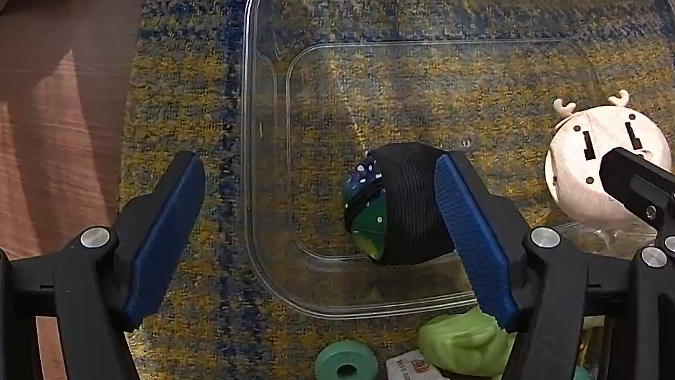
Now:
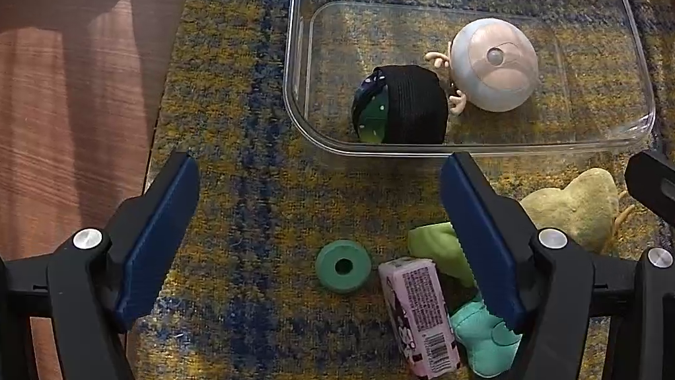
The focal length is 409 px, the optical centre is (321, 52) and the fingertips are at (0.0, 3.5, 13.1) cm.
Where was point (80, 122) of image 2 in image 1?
[39, 211]
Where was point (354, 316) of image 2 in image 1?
out of view
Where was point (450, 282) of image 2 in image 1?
out of view
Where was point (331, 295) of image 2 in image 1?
out of view
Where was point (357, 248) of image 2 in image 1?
[361, 351]
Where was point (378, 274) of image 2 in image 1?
[386, 370]
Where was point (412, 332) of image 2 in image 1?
out of view
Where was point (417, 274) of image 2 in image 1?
out of view
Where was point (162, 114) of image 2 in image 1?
[121, 205]
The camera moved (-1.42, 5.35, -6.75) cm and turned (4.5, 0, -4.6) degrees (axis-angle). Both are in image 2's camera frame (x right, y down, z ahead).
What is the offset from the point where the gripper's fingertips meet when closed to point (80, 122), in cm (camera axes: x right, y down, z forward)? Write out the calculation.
In image 1: (39, 211)
Lens distortion: too large to triangulate
Depth ≈ 27.2 cm
Right of the camera ≈ -18.6 cm
Down from the camera ≈ 5.4 cm
Offset = (right, down, depth) − fingertips = (-18.6, 5.4, 27.2) − (0.0, 3.5, 13.1) = (-18.6, 1.9, 14.1) cm
Is that point where the fingertips would close? no
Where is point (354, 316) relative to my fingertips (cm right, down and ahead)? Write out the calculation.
In image 1: out of view, so can't triangulate
Depth ≈ 21.5 cm
Right of the camera ≈ 2.1 cm
Down from the camera ≈ 16.4 cm
Offset = (right, down, depth) − fingertips = (2.1, 16.4, 21.5) − (0.0, 3.5, 13.1) = (2.1, 12.9, 8.4) cm
Is that point where the fingertips would close? no
